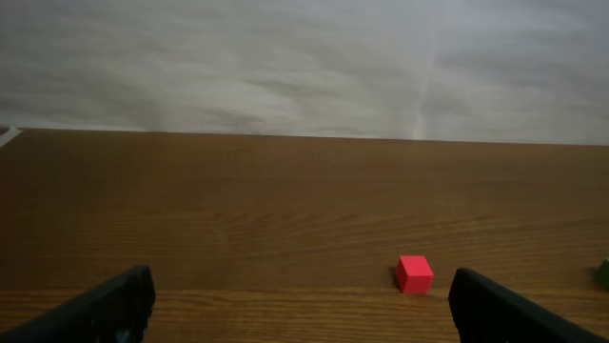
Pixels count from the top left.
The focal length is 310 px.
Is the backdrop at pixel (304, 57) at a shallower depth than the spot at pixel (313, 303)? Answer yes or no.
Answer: no
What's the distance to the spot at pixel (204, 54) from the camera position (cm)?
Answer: 56.3 centimetres
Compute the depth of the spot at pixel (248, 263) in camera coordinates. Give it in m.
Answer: 0.336 metres
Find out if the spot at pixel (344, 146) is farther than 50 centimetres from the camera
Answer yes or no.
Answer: yes
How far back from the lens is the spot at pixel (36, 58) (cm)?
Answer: 55.6 centimetres
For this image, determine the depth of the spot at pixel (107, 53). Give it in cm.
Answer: 55.6 centimetres
